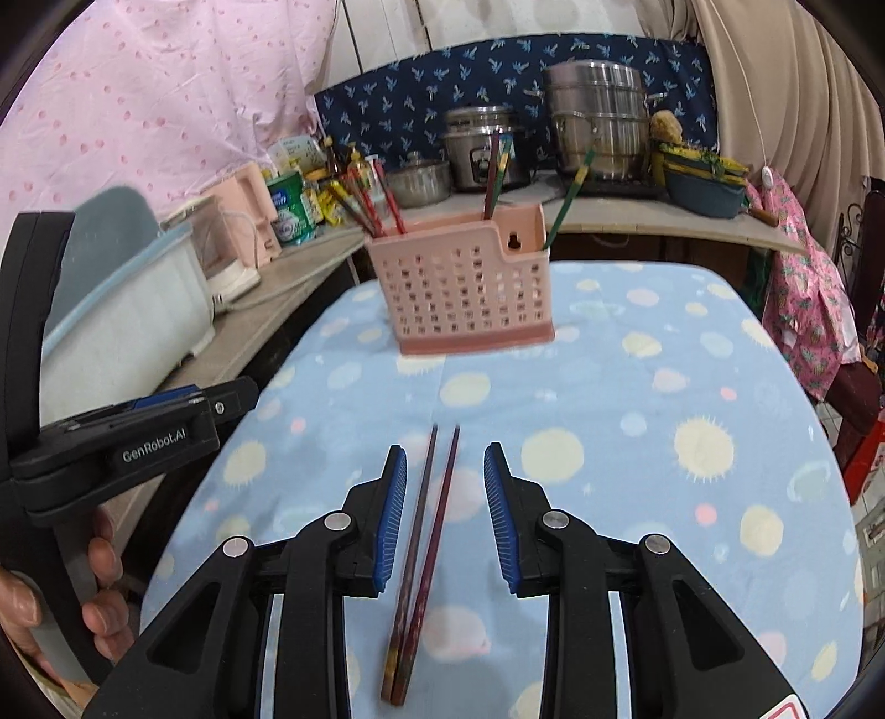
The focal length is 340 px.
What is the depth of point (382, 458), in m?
0.299
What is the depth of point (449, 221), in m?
0.356
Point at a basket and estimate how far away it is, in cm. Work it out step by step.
Location: (465, 283)
Endpoints: (383, 295), (549, 269)
Size in pixels = sqrt((549 - 383)^2 + (295 - 269)^2) = 168 px
True size: about 17.7 cm
Depth = focal length * true size / size in pixels = 340 * 17.7 / 168 = 35.8 cm
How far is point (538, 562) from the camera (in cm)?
6.5
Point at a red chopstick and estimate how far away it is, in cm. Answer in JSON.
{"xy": [407, 660], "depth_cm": 15.9}
